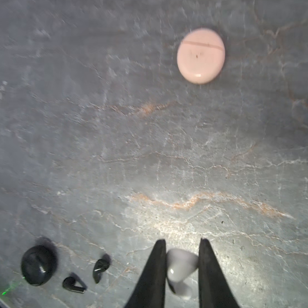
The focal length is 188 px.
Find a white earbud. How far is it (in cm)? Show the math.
Location: (180, 264)
Edges: (174, 294), (184, 250)
Size in the image = √((184 - 174)² + (294 - 250)²) = 45 px
Physical size ≈ 2.0 cm
Distance from the camera = focal length × physical size / size in the image = 188 × 2.0 / 45 = 8.4 cm
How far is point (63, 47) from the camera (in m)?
0.263
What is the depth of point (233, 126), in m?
0.196
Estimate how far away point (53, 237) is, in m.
0.268
